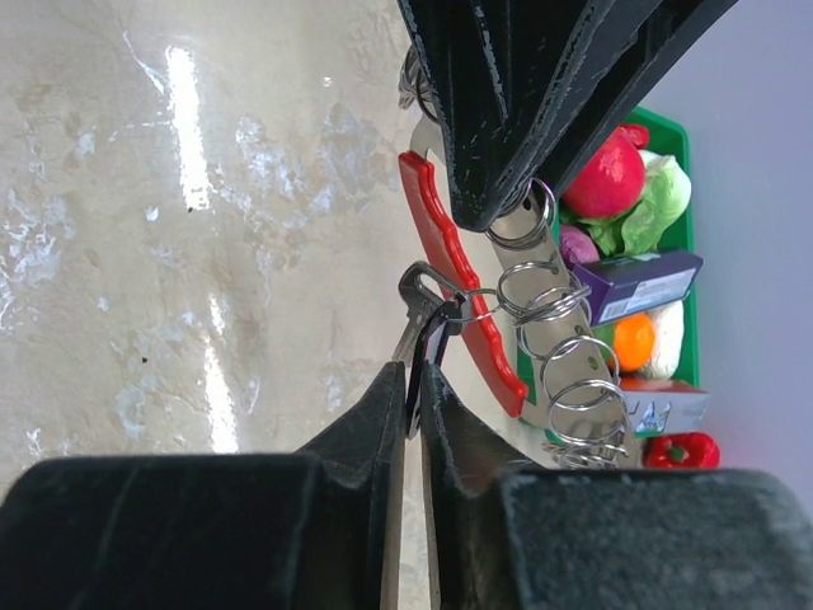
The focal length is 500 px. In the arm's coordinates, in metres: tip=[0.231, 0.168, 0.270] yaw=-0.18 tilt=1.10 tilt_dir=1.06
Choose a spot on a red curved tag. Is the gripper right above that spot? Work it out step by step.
Red curved tag: pixel (447, 257)
Going straight down, the gripper lands at: (227, 373)
Gap right in the image ≈ 0.037 m
Gap up in the image ≈ 0.046 m
Image right, in the arm's axes = (cos(yaw), sin(yaw)) = (cos(-0.18), sin(-0.18)) = (0.984, -0.179)
Image up, in the arm's axes = (-sin(yaw), cos(yaw)) = (0.179, 0.984)
Move = gap right * image right + gap up * image up = 0.037 * (0.984, -0.179) + 0.046 * (0.179, 0.984) = (0.045, 0.039) m
Goal = tip + move = (0.231, 0.168) + (0.045, 0.039) = (0.276, 0.207) m
Length of the move = sqrt(0.045^2 + 0.039^2) = 0.060 m
Lined up (within 0.02 m)? 0.060 >= 0.02, so no
